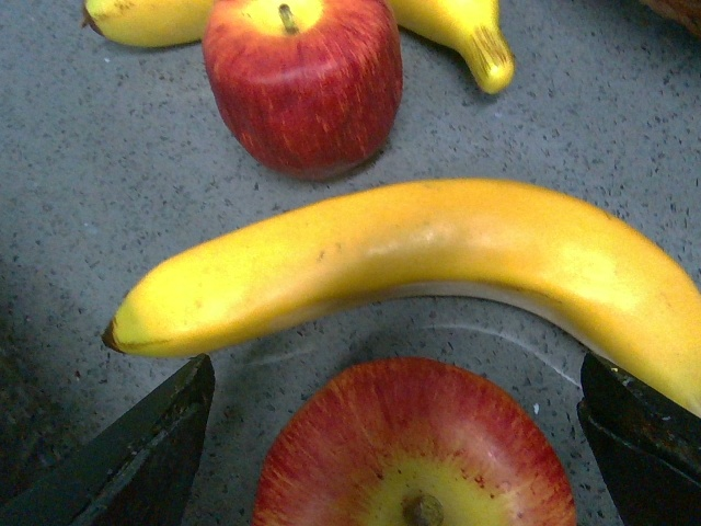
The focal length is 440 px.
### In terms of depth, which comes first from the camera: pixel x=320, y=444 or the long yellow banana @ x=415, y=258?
Pixel x=320, y=444.

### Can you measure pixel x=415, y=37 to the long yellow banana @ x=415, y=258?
5.3 inches.

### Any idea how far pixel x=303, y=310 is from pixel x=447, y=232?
1.9 inches.

